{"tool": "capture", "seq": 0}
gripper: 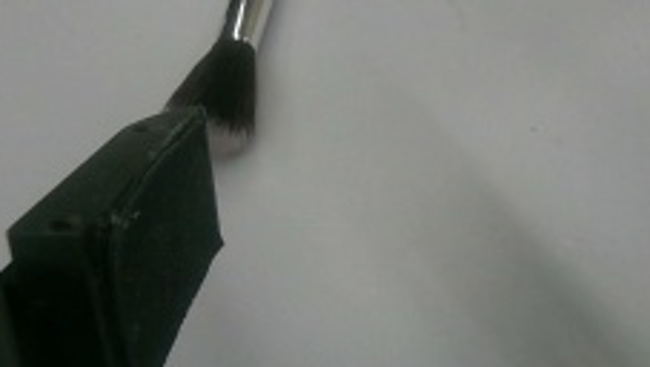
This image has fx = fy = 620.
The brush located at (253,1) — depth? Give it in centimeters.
20.0
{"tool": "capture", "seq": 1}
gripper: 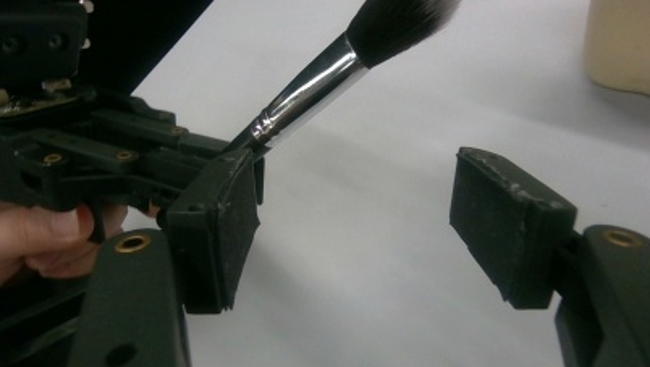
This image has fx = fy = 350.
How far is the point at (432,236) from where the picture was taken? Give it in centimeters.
20.0
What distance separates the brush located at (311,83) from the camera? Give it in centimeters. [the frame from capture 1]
11.3
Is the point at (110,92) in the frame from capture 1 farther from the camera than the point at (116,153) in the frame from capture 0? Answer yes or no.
Yes.
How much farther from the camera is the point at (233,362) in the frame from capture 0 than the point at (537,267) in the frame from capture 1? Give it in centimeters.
8.2
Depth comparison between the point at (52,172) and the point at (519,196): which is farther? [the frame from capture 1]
point at (52,172)
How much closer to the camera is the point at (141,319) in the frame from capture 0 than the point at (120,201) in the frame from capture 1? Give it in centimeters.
5.7
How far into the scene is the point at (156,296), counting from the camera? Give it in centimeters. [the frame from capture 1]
5.8
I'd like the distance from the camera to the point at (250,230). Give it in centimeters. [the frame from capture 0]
17.1
